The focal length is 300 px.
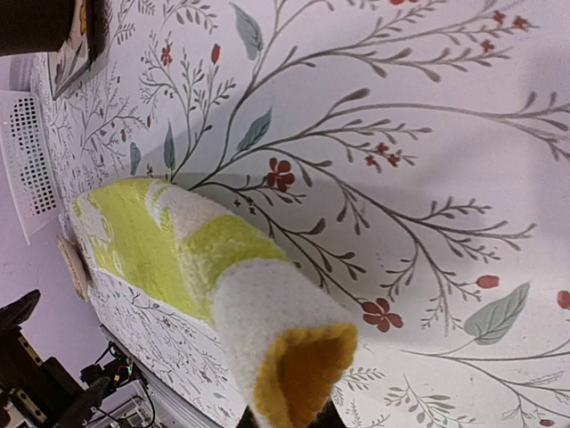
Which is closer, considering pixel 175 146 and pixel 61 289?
pixel 175 146

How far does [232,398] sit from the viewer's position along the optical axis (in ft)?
0.88

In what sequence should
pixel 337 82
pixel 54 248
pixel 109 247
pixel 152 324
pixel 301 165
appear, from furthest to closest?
pixel 54 248
pixel 152 324
pixel 109 247
pixel 301 165
pixel 337 82

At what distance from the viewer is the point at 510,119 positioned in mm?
69

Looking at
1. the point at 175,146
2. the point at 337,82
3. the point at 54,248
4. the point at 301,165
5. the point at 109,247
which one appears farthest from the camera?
the point at 54,248

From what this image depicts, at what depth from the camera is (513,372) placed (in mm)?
88

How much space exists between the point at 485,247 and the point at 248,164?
107 mm

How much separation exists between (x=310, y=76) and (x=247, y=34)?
0.127 feet

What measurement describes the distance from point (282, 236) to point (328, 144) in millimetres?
52

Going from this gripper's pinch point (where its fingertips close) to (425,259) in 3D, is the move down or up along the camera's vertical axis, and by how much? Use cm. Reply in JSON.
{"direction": "up", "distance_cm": 3.5}

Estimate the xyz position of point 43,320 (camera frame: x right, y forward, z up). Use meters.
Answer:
(-0.705, 0.644, -0.314)

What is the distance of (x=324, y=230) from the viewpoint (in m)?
0.13

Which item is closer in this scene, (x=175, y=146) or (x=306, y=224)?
(x=306, y=224)

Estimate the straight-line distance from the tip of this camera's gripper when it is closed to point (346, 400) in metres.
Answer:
0.09

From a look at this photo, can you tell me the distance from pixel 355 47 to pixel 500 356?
0.13 metres

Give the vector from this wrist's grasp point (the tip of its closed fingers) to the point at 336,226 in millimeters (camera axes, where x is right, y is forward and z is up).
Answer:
(19, 29, 46)

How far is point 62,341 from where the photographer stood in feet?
2.24

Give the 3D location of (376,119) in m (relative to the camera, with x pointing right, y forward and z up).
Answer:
(0.030, 0.097, 0.031)

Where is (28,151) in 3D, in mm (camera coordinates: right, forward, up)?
(-529, 459, 124)

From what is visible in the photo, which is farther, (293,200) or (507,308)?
(293,200)

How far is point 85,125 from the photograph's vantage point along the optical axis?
0.933ft

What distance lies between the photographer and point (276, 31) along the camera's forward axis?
0.354 feet

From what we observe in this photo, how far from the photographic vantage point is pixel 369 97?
0.10 m

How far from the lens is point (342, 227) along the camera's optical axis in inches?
4.75

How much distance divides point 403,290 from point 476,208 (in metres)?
0.04

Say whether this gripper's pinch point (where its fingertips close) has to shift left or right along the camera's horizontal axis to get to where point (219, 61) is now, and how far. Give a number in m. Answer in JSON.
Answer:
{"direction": "left", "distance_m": 0.034}

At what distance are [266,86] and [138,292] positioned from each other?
0.31 meters
